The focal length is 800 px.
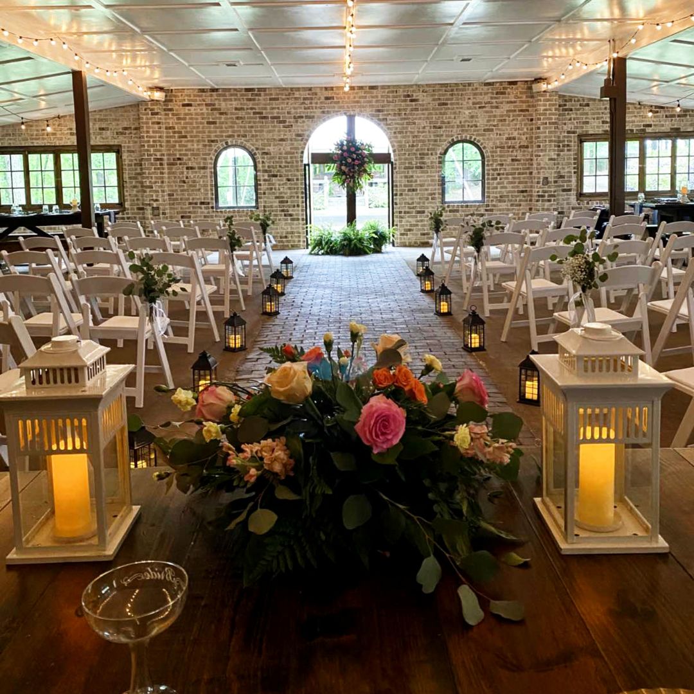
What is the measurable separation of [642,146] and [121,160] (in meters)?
11.6

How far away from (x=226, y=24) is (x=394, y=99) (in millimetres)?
7303

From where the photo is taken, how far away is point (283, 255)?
16578mm

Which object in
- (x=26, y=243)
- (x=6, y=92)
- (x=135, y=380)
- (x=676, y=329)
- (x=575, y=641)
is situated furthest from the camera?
(x=6, y=92)

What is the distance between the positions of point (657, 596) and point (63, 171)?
18.5 m

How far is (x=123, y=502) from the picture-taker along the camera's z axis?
1.62m

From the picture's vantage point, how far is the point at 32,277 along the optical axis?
5.50m

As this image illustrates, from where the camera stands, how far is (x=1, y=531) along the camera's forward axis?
5.30 feet

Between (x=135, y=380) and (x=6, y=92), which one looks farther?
(x=6, y=92)

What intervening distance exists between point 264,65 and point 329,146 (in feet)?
13.8

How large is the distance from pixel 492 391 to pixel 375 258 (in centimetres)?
1027

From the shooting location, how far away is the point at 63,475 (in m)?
1.49

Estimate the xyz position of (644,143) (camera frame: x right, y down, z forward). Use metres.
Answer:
(6.65, -4.54, 17.84)

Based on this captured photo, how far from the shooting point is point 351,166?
16688 mm

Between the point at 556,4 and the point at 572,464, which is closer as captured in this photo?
the point at 572,464

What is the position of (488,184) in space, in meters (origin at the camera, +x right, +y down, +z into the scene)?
(3.12, -3.60, 17.66)

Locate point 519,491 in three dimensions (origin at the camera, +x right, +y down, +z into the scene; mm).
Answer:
(375, 315, 1737)

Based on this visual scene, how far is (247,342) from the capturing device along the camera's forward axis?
23.8 feet

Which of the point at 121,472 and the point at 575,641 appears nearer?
the point at 575,641

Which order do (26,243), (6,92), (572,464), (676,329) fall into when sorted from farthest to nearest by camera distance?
(6,92), (26,243), (676,329), (572,464)

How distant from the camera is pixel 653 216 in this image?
14.6m

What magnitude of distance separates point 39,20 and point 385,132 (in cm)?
895

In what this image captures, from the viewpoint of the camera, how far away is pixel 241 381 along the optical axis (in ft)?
17.9
